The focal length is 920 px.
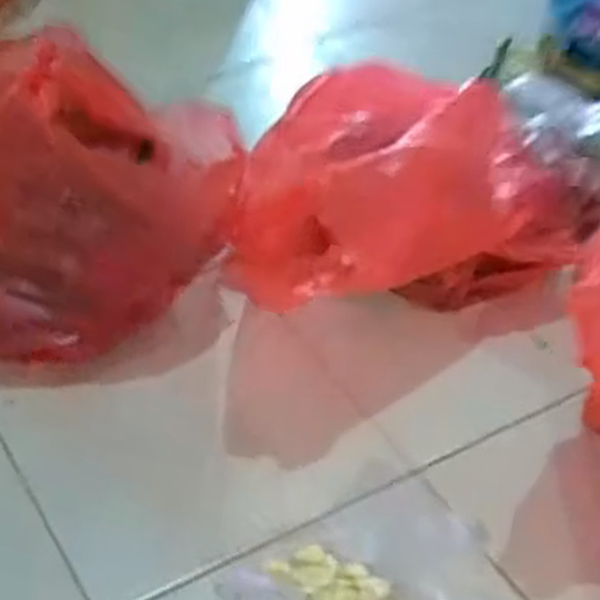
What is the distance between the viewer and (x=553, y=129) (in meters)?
1.04

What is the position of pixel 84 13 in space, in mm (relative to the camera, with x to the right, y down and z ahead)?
(-283, -366, 1239)

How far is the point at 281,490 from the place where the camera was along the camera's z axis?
761mm

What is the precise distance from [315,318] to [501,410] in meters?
0.19

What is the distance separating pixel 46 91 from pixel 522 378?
1.579 ft

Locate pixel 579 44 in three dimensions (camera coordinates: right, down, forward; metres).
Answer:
(0.330, -0.301, 1.254)

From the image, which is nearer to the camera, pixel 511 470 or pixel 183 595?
pixel 183 595

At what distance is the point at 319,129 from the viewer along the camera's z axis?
3.078 ft

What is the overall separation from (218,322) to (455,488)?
10.57 inches

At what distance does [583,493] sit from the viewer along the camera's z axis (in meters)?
0.80

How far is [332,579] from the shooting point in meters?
0.68

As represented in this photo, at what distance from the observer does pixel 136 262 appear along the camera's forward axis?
82.0 cm

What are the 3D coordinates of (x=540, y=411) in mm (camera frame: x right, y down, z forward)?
(207, 102, 846)

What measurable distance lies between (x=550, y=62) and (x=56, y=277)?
2.223ft

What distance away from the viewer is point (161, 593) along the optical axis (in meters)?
0.68

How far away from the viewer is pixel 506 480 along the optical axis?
0.79 meters

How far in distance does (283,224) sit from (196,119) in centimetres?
13.8

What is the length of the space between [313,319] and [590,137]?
1.095 ft

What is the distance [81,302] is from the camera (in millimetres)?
828
